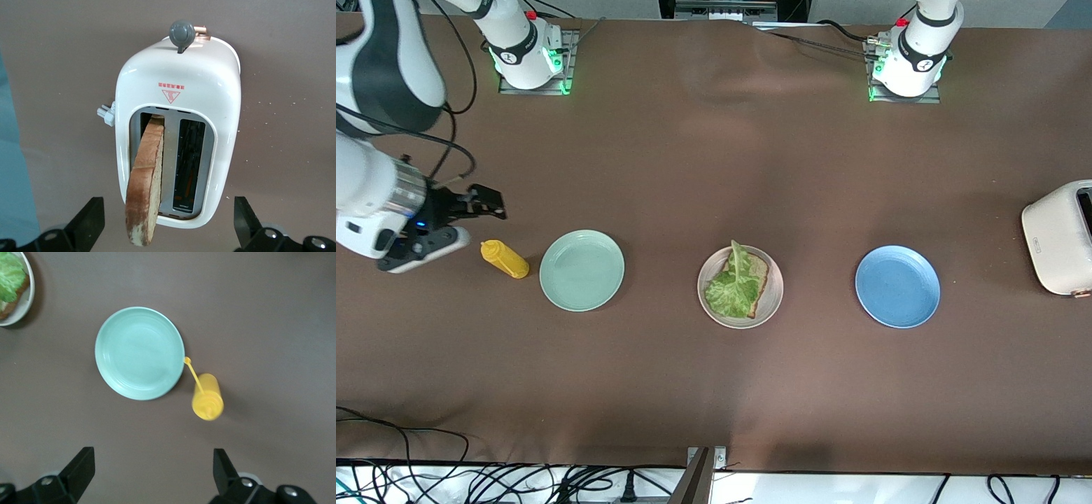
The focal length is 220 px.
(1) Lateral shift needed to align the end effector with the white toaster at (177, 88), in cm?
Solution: right 0.5 cm
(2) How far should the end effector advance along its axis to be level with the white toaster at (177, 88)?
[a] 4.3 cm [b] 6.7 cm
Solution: a
